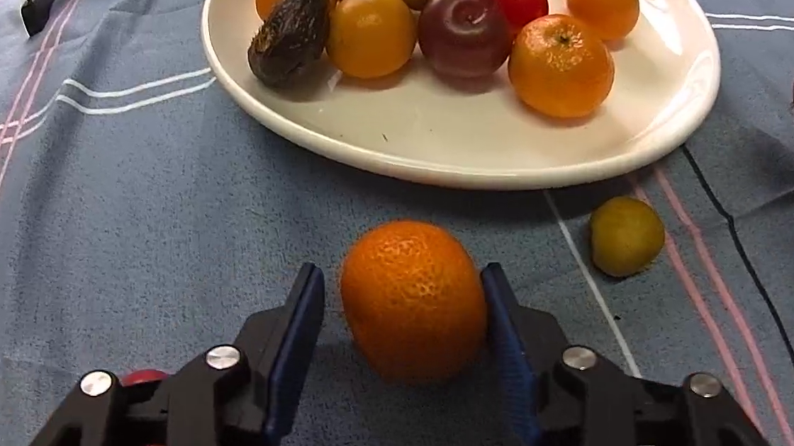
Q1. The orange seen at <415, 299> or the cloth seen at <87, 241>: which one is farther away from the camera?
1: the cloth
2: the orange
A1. 1

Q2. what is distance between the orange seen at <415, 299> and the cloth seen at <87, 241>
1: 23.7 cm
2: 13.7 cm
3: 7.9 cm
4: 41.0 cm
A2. 2

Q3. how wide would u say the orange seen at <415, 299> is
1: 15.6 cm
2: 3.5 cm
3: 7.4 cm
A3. 2

